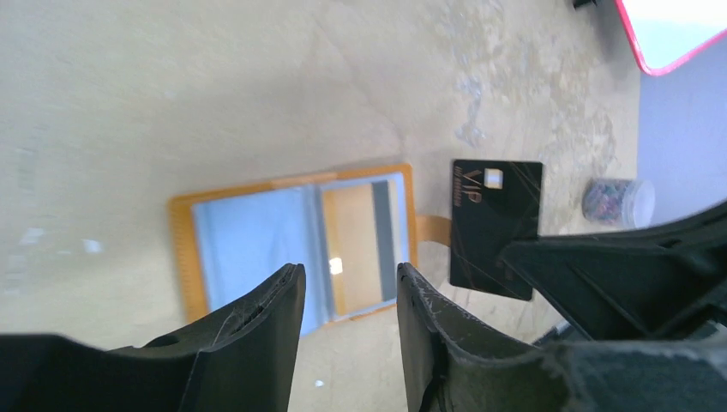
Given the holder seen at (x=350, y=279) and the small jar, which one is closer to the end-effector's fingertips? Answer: the holder
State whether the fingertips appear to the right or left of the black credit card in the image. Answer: left
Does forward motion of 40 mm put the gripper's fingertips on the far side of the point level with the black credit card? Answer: no
